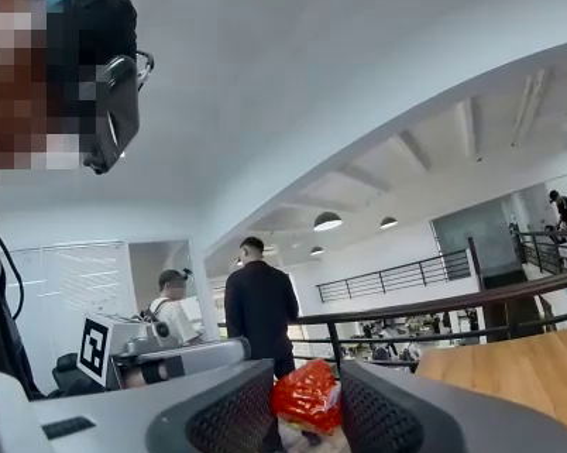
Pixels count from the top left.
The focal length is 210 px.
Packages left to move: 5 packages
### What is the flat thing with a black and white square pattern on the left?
It is a printed square marker, like the ones cameras use for tracking.

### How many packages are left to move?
5 packages

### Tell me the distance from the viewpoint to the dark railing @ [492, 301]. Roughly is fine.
2ft.

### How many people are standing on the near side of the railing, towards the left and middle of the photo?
Two people

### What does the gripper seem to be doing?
It seems to be holding or picking up a shiny red package.

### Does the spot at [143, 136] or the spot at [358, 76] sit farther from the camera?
The spot at [143, 136].

